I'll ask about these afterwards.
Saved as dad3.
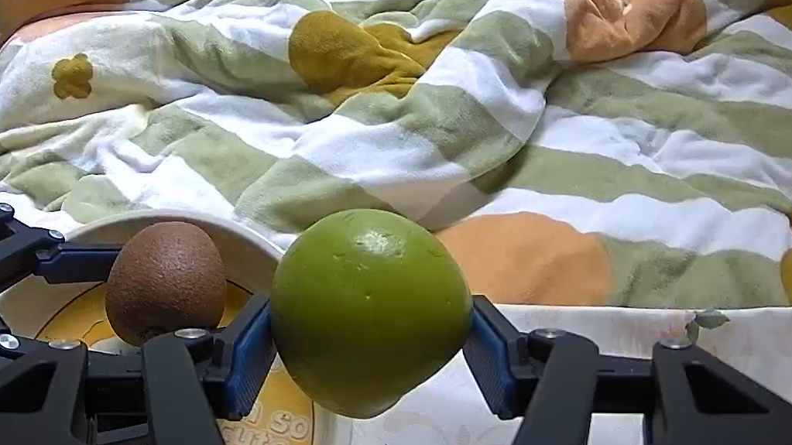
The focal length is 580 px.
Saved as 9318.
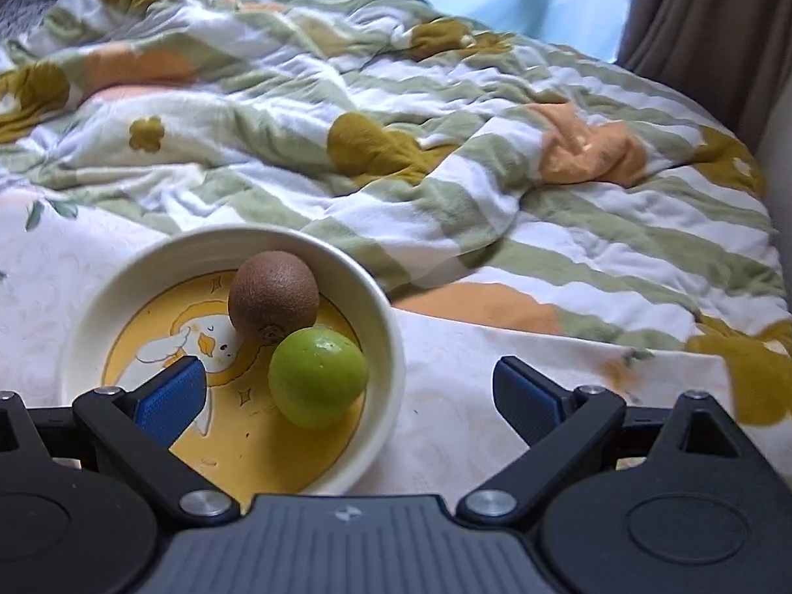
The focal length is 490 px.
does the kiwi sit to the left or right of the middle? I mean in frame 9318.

left

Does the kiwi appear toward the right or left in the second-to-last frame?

left

